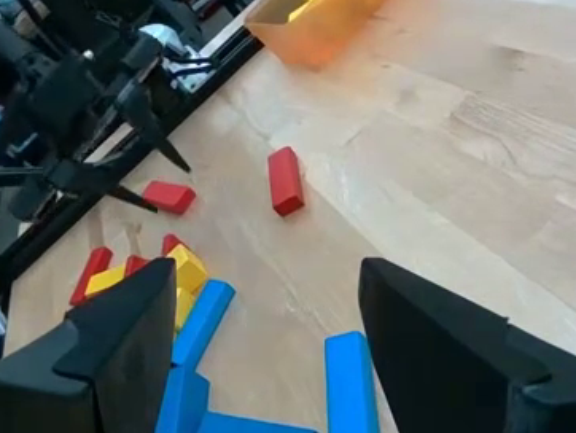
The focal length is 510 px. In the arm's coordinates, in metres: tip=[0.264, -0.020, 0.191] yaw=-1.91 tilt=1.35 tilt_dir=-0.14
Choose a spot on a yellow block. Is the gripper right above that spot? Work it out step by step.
Yellow block: at (191, 271)
Going straight down, the gripper lands: below the picture
Gap right in the picture: about -0.202 m
Gap up in the picture: about 0.244 m
Picture right, in the arm's axes = (cos(yaw), sin(yaw)) = (cos(-1.91), sin(-1.91)) = (-0.333, -0.943)
Picture up, in the arm's axes = (-sin(yaw), cos(yaw)) = (0.943, -0.333)
Move = gap right * picture right + gap up * picture up = -0.202 * (-0.333, -0.943) + 0.244 * (0.943, -0.333) = (0.297, 0.109) m
Goal = tip + move = (0.264, -0.020) + (0.297, 0.109) = (0.561, 0.089) m
Distance to move = sqrt(0.297^2 + 0.109^2) = 0.316 m
Lined up (within 0.02 m)? 0.316 >= 0.02, so no
